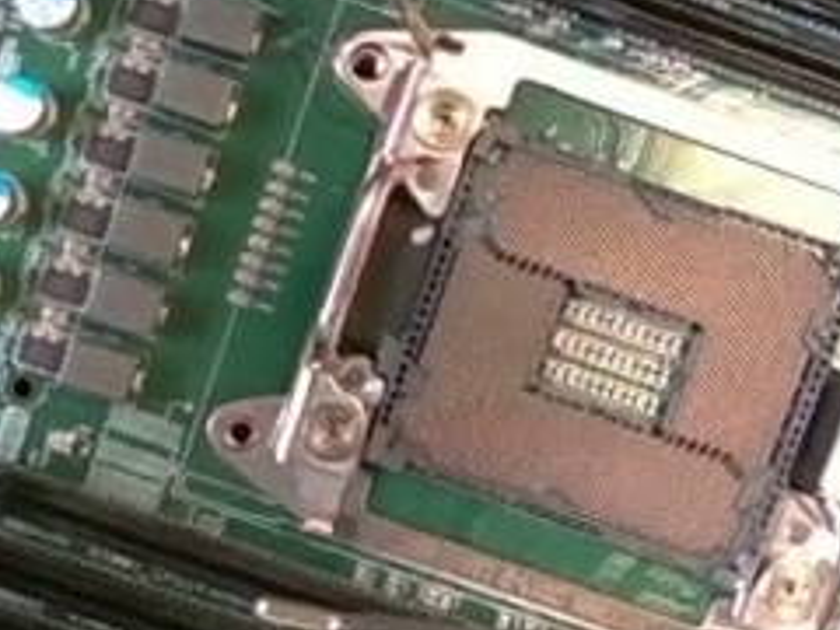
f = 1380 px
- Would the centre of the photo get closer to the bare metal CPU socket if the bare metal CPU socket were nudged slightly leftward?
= yes
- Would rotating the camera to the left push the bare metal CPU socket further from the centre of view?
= yes
